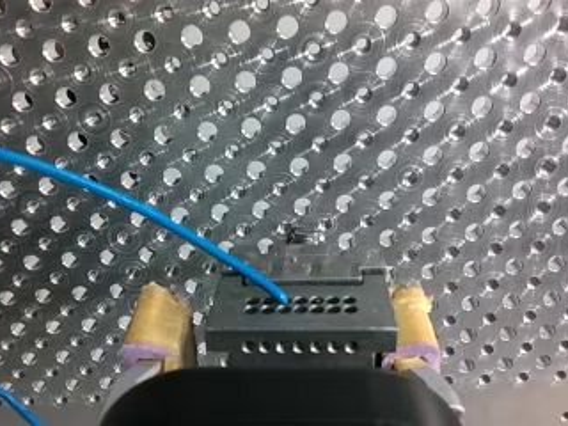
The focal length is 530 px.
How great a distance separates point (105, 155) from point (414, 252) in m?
0.152

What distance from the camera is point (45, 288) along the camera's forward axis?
27.3 centimetres

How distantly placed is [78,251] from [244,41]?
0.130 meters

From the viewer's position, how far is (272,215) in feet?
0.830

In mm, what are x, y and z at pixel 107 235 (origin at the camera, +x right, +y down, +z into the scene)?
(-86, 11, 260)

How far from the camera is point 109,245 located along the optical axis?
26.2 cm

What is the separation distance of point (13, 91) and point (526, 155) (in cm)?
22.6

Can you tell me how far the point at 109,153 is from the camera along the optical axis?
243mm

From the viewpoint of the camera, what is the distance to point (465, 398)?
0.960 ft

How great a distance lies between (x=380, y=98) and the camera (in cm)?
23.0

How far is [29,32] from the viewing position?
0.224 m

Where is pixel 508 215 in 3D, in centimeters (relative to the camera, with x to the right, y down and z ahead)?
(10.4, 0.1, 25.0)

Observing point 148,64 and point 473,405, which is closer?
point 148,64

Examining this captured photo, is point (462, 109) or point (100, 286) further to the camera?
point (100, 286)

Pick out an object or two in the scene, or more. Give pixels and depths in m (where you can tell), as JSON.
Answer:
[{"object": "desk", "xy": [473, 134], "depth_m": 0.235}, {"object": "cable", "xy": [75, 181]}, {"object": "connector", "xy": [297, 318]}]

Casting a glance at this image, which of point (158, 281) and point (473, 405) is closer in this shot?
point (158, 281)

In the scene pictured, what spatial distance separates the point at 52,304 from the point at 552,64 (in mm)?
261

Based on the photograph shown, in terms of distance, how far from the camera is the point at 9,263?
26.9 centimetres
